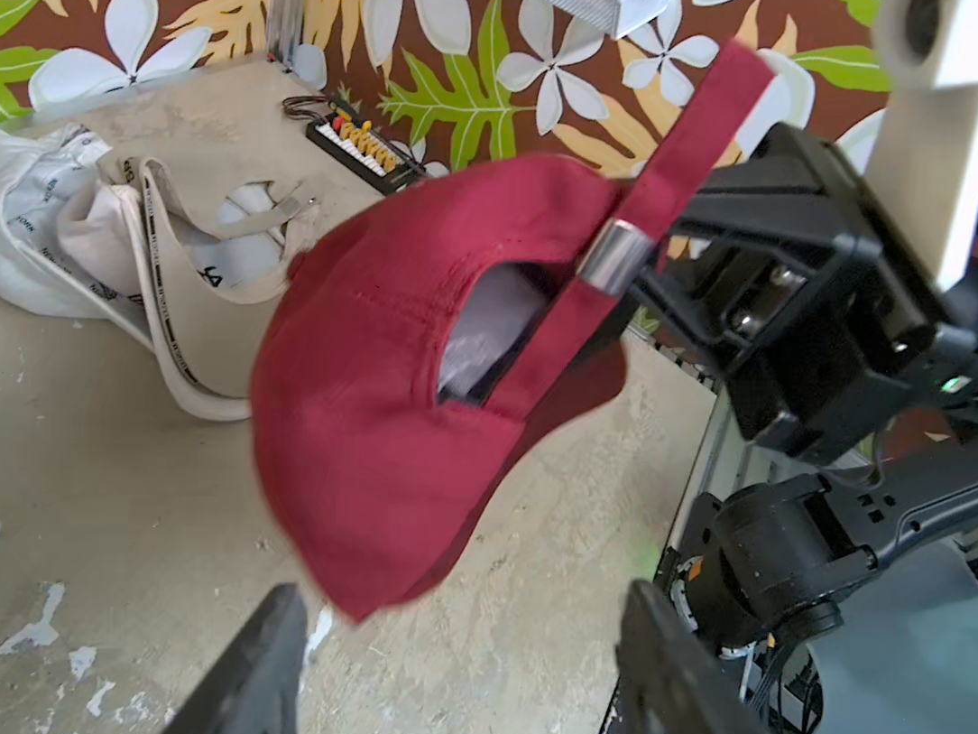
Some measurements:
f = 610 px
**Question:** Ignoring left-right and up-down, how far ahead of the fingers along the approach axis is the strap @ (686,154)?
1) 113 mm 2) 69 mm 3) 186 mm
**Answer:** 1

**Question:** Left or right of the claw is the silver buckle @ (612,254)?
1) right 2) left
**Answer:** 1

**Question:** What distance separates the silver buckle @ (612,254) from the camera?
1) 54 mm 2) 181 mm 3) 81 mm 4) 121 mm
**Answer:** 2

**Question:** In which direction and by how much should the end effector translate sideways to align with the strap @ (686,154)?
1) 64 mm to the right 2) 64 mm to the left
**Answer:** 1

